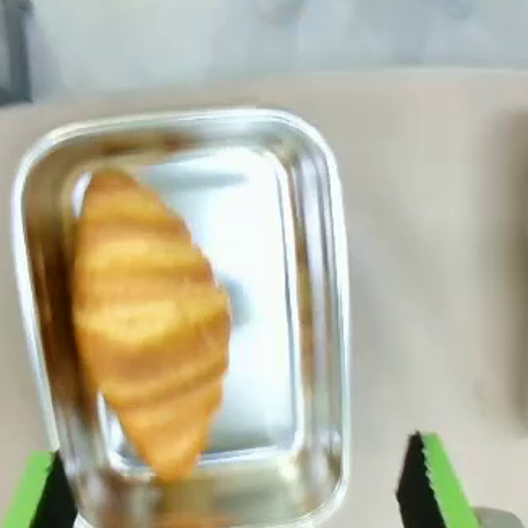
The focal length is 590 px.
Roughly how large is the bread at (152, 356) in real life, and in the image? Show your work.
Physical size ≈ 12.7 cm
Edge pixels: (152, 193), (152, 470)
Size in the image = 470 - 193 = 277 px
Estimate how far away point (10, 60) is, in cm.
106.3
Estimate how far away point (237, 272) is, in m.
0.276
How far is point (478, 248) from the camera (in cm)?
27.9
